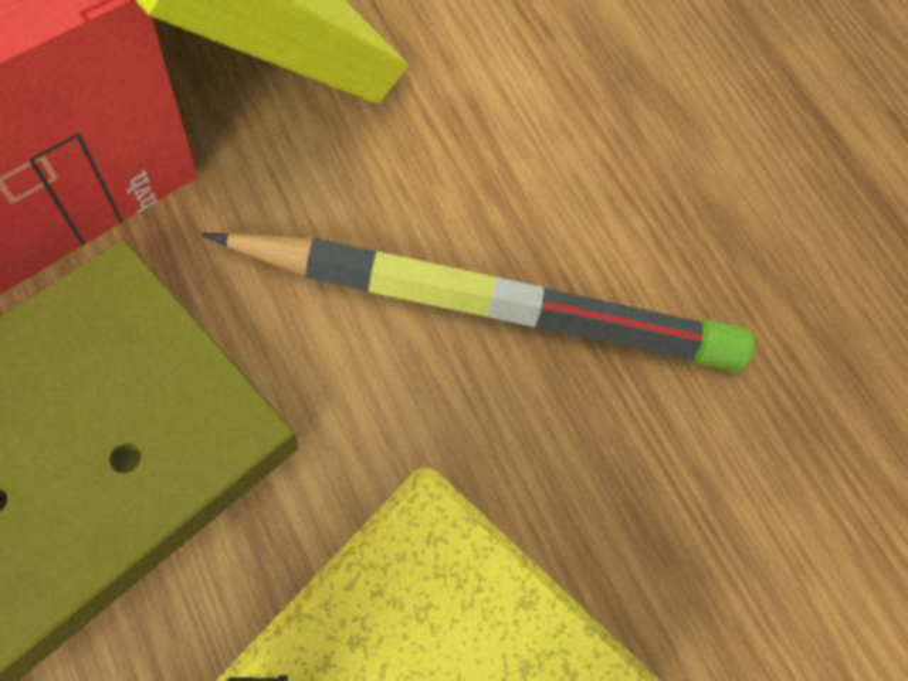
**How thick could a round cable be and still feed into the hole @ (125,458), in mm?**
5 millimeters.

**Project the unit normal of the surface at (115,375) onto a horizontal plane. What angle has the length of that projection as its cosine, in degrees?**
90°.

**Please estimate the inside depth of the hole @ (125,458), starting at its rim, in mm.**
5 millimeters.

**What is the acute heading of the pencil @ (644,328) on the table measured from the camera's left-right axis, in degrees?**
9°.

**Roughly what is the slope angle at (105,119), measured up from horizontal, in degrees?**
90°.

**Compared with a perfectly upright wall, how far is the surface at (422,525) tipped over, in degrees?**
90°.

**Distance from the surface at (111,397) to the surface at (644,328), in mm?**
102 millimeters.

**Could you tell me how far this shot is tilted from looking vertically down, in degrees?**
24°.

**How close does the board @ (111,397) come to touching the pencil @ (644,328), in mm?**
13 millimeters.

